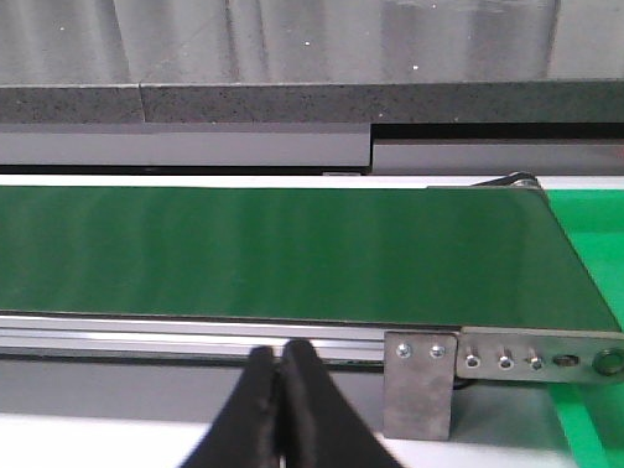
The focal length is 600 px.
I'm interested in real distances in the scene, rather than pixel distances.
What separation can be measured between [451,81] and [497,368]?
0.317 m

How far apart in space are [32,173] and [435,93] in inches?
16.55

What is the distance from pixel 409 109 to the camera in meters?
0.546

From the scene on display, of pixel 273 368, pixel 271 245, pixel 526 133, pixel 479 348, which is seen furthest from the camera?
pixel 526 133

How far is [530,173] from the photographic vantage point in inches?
22.65

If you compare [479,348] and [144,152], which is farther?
[144,152]

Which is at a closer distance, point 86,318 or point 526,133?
point 86,318

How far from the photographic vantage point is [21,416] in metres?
0.342

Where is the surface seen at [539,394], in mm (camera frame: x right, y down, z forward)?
(125, 88, 344)

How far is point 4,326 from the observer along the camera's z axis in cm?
31.1

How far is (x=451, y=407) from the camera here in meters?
0.305

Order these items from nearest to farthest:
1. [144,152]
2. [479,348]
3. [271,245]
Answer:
[479,348] → [271,245] → [144,152]

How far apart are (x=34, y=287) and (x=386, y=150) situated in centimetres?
35.4

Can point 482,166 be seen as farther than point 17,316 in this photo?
Yes

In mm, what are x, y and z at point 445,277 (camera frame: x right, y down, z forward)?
(70, 23, 323)

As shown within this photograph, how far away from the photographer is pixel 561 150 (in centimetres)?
56.3

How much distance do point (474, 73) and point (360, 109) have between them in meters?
0.106

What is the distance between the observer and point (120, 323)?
304mm

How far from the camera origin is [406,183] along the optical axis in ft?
1.886

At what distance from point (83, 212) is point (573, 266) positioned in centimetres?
30.2

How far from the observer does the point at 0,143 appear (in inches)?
24.66

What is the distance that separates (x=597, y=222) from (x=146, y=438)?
0.362 metres

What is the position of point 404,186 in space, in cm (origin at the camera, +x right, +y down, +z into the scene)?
(8.6, -4.5, 57.2)
